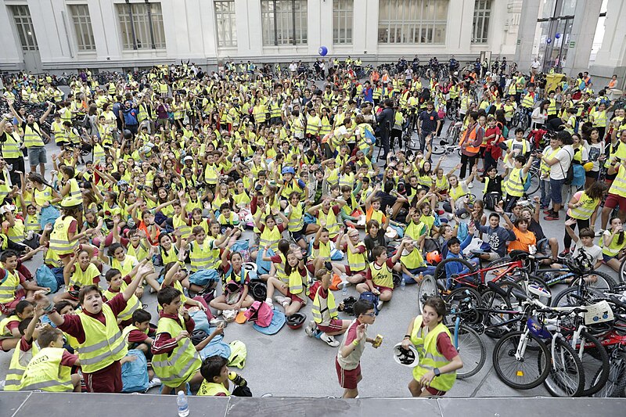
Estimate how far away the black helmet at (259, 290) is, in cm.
643.0
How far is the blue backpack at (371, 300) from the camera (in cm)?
601.4
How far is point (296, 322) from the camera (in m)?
5.770
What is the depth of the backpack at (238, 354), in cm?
515.6
